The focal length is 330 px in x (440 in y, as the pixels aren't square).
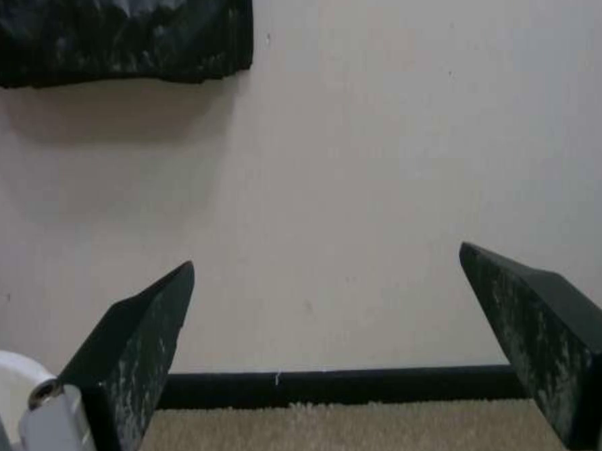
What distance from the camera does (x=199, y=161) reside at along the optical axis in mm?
483

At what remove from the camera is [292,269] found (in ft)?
1.83

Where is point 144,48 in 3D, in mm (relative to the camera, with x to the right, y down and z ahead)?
(-170, -145, 357)

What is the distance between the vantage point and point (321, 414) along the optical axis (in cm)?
61.5

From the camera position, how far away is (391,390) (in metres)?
0.65

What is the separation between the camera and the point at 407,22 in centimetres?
43.9

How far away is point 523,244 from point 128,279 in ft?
2.23

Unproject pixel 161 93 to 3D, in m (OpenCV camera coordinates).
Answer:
(-0.190, -0.135, 0.447)

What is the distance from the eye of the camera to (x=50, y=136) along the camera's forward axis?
0.45 m

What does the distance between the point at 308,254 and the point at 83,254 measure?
36.0 centimetres

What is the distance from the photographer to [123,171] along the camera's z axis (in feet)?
1.57

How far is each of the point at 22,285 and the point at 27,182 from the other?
0.473ft

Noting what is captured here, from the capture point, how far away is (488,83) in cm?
47.3

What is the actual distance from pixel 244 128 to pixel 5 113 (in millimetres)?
316

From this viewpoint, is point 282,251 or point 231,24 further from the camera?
point 282,251

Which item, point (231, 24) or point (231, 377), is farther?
point (231, 377)

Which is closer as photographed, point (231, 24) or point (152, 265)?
point (231, 24)

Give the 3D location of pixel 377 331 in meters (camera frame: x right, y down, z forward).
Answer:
(0.145, 0.151, 0.620)

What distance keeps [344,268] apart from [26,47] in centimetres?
47.0

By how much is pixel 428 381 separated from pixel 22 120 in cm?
74.9

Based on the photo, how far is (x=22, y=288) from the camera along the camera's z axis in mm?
530
